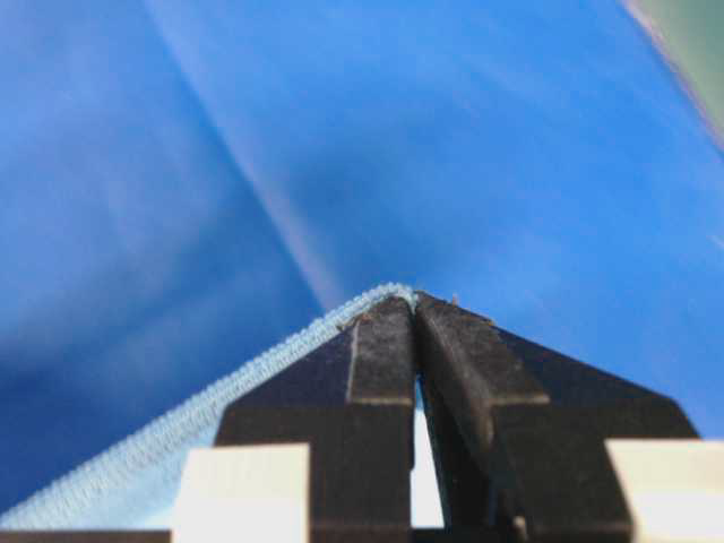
Is the camera more than 13 cm away from pixel (236, 178)?
yes
Work out how far pixel (626, 184) is from pixel (444, 313). [centimeters]
approx. 17.1 cm
Is it the case that pixel (444, 313) lies farther from the camera than pixel (354, 113)?
no
Say the depth of pixel (626, 184). [centimeters]
approx. 27.4 cm
Range to pixel (174, 101)? [centimeters]
approx. 25.7 cm
